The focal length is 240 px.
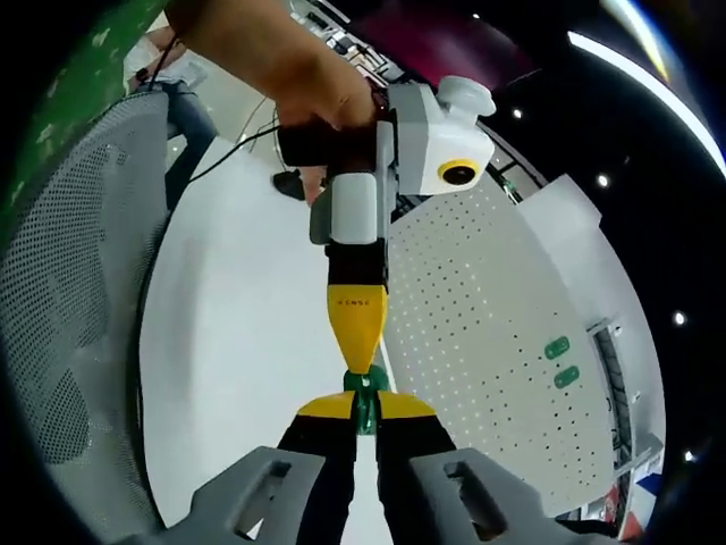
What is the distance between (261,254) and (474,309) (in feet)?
1.204

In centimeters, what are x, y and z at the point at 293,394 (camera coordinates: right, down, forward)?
(-9.6, 14.8, 27.7)

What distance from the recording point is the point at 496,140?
3.274m

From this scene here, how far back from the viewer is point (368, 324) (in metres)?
0.108

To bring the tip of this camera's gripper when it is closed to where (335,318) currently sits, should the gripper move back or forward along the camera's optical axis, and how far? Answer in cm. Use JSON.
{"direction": "back", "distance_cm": 2.0}

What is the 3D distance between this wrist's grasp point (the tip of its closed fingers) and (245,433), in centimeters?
19.6

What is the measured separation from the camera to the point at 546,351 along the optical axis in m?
0.284

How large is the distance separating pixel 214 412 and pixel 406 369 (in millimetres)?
345

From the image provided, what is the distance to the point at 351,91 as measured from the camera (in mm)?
113

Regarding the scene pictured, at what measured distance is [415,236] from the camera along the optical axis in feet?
1.665

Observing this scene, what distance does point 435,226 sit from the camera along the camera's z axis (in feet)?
1.586

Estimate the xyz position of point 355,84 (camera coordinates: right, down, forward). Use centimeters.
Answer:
(-0.7, -12.4, 11.4)

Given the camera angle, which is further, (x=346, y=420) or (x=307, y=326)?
(x=307, y=326)

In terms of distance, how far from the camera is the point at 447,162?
12.8 cm

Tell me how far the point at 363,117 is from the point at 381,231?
7.1 cm

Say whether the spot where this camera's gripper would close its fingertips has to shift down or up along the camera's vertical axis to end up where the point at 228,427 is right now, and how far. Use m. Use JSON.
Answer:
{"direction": "down", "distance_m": 0.101}

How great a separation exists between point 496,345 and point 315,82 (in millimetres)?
409

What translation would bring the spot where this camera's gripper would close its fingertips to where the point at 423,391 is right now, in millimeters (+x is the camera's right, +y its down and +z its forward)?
(93, 148, 273)

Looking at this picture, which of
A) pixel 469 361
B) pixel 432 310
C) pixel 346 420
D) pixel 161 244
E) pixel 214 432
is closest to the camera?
pixel 346 420

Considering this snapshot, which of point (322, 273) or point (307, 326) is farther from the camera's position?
point (322, 273)

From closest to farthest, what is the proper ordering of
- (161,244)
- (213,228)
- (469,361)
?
(161,244) < (213,228) < (469,361)

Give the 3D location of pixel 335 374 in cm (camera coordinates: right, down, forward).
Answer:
(-5.0, 14.7, 35.4)

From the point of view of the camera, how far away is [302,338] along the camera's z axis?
340 millimetres

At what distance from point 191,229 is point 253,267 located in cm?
11.3

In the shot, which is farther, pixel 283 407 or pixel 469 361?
pixel 469 361

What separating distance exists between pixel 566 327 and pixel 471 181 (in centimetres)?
30.6

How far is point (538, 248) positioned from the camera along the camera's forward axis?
13.09 inches
